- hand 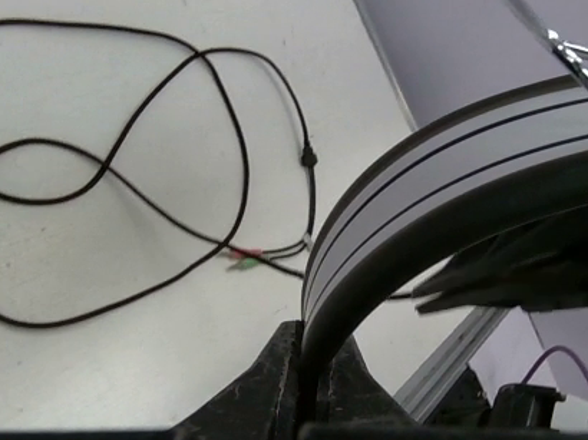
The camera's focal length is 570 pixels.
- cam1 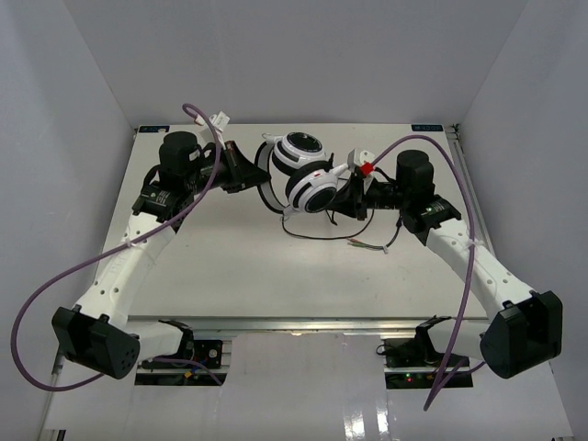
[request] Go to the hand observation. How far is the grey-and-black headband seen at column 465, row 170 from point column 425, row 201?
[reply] 0.8 centimetres.
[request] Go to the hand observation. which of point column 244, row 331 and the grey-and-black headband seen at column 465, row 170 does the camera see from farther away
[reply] Point column 244, row 331.
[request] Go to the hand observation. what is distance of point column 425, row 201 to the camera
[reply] 9.6 centimetres.
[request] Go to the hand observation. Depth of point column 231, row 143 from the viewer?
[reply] 56.5 centimetres.
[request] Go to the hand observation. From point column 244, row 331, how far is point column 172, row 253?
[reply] 9.7 centimetres.
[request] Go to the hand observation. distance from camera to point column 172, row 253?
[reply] 48.9 centimetres.
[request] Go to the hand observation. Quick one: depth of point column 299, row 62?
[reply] 66.3 centimetres.
